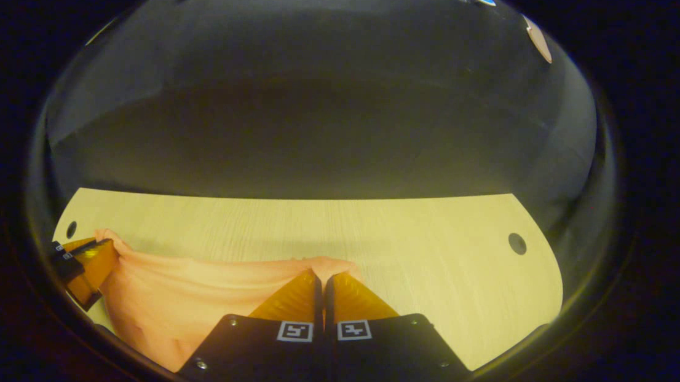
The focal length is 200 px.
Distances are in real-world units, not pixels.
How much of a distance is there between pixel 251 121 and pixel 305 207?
175mm

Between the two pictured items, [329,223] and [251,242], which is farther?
[329,223]

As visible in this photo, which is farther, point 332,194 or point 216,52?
point 332,194

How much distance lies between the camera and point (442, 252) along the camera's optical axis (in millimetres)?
262

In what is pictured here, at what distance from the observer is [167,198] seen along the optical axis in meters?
0.27

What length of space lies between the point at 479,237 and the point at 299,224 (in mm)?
317

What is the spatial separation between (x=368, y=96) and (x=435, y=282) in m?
0.28

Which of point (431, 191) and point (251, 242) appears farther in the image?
point (431, 191)

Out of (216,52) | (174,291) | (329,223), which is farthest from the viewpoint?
(329,223)

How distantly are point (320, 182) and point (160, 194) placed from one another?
1.054 ft

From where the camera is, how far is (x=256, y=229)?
261mm

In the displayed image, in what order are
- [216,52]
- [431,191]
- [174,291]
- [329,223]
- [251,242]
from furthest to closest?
[431,191]
[329,223]
[251,242]
[174,291]
[216,52]

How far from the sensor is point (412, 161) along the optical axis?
0.905 feet

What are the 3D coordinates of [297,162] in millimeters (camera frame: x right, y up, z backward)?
(-56, 43, -251)

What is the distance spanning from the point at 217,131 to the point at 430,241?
1.139ft

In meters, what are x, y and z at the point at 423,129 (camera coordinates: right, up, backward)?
(0.111, 0.089, -0.231)

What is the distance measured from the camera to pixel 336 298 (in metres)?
0.10

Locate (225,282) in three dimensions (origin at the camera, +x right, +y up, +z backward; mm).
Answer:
(-132, -125, -179)

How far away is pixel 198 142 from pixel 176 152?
0.05 m

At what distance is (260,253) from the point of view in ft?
0.76

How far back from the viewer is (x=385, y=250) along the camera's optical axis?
26.4 centimetres

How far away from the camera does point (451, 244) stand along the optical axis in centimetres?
27.6

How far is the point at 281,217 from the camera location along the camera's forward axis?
11.39 inches
